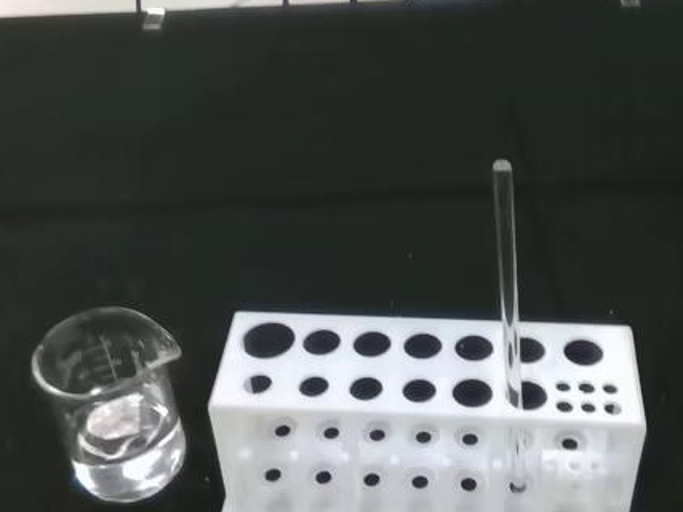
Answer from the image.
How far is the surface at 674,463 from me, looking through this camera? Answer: 58 centimetres
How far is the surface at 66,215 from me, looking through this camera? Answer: 79 centimetres
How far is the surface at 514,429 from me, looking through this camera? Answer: 50 centimetres
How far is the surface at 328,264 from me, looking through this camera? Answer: 73 centimetres
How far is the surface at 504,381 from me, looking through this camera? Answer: 52 centimetres
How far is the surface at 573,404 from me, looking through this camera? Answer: 50 centimetres
